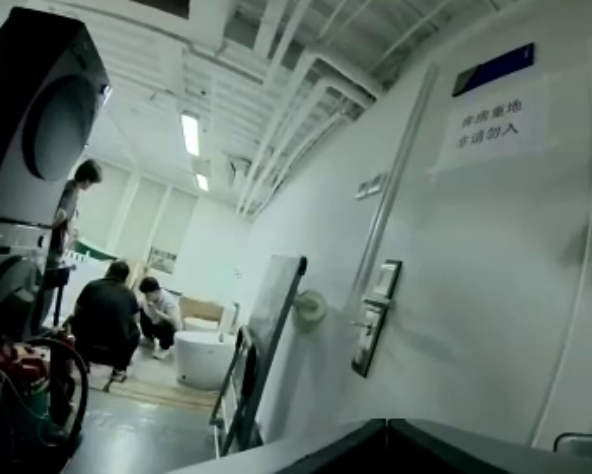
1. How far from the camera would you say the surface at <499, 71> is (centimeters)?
56.5 cm.
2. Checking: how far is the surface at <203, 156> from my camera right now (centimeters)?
Estimated at 449.6 cm.
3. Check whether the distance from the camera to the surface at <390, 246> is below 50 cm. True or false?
False
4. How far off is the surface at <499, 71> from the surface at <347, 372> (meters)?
They're about 0.994 m apart.
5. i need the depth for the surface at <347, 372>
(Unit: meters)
Estimated at 0.679 m.
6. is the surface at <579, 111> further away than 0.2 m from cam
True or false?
True
